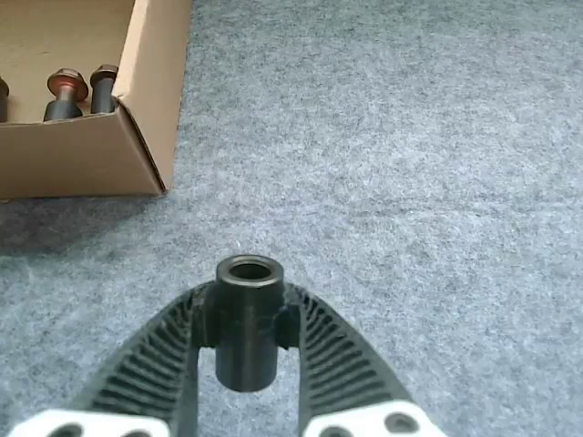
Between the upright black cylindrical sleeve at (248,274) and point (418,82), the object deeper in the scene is point (418,82).
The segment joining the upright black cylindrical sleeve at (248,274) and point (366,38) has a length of 19.4 centimeters.
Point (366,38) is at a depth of 25.6 centimeters.
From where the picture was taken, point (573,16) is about 26.5 centimeters away.
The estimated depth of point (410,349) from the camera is 16.5 centimeters.
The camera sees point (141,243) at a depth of 18.7 centimeters.
